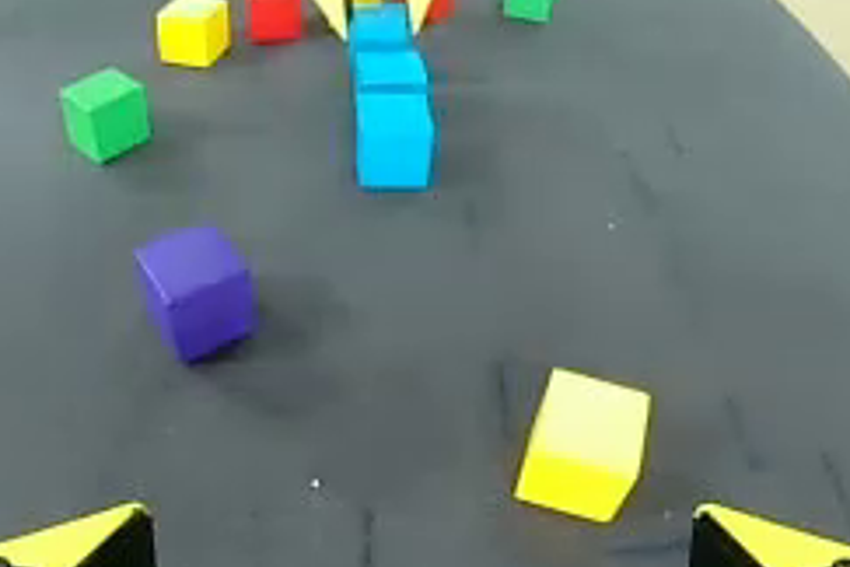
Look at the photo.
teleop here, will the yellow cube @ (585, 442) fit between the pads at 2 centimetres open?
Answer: No.
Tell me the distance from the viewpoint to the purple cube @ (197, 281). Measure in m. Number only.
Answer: 0.223
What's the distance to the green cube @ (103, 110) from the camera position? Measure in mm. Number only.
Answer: 297
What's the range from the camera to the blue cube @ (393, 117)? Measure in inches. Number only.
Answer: 12.0
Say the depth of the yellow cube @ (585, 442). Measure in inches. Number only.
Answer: 7.6
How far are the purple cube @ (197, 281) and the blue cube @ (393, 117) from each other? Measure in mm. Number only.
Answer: 119
